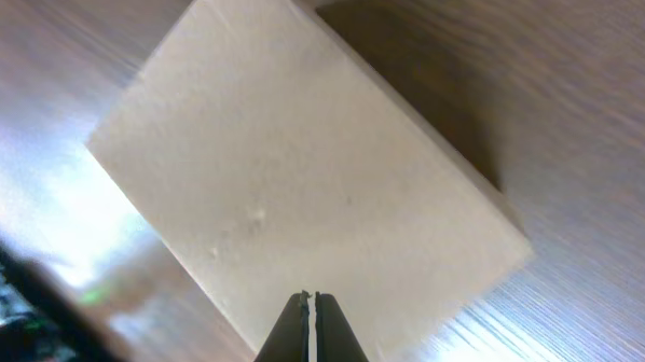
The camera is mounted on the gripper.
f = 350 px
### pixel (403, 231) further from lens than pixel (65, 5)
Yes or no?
no

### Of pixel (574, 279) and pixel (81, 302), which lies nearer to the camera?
pixel (574, 279)

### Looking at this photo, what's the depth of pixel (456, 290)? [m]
around 0.163 m

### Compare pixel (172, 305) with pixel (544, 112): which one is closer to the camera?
pixel (544, 112)

